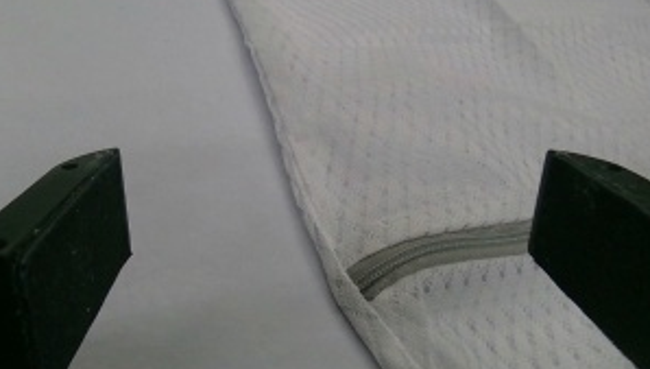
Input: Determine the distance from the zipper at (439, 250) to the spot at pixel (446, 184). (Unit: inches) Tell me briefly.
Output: Going straight from the zipper at (439, 250) to the spot at pixel (446, 184) covers 1.2in.
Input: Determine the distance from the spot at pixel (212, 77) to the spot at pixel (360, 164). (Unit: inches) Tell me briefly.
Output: Going straight from the spot at pixel (212, 77) to the spot at pixel (360, 164) covers 2.9in.
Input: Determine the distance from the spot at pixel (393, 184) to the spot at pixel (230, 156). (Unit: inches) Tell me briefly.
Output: Going straight from the spot at pixel (393, 184) to the spot at pixel (230, 156) covers 2.5in.
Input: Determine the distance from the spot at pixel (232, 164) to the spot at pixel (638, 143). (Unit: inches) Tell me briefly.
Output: Going straight from the spot at pixel (232, 164) to the spot at pixel (638, 143) covers 7.2in.
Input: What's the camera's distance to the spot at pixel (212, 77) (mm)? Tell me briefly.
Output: Along the camera's viewing axis, the spot at pixel (212, 77) is 198mm out.
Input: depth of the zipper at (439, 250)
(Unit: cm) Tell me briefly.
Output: From the lens, the zipper at (439, 250) is about 16.9cm away.
